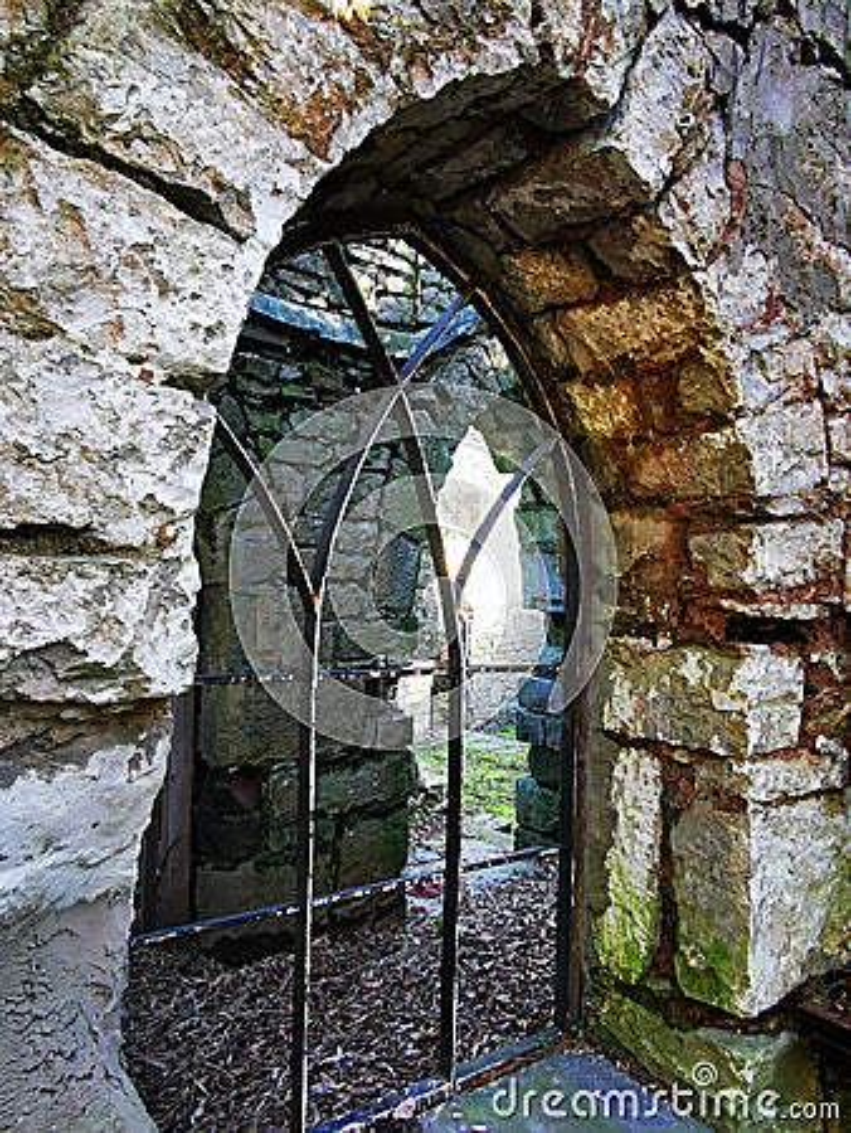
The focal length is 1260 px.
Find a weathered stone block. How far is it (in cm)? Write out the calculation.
Pixel: (633, 869)
Edges: (625, 980), (640, 751)
Size in the image = sqrt((640 - 625)^2 + (980 - 751)^2) = 229 px
Physical size ≈ 44.7 cm
Distance = focal length * physical size / size in the image = 1260 * 44.7 / 229 = 245.9 cm
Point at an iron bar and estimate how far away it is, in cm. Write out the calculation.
Pixel: (454, 653)
Edges: (333, 245), (454, 1068)
Size in the image = sqrt((454 - 333)^2 + (1068 - 245)^2) = 832 px
Physical size ≈ 154.1 cm
Distance = focal length * physical size / size in the image = 1260 * 154.1 / 832 = 233.4 cm
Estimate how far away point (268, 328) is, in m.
3.61
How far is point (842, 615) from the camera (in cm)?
242.1
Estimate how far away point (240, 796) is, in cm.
364.1
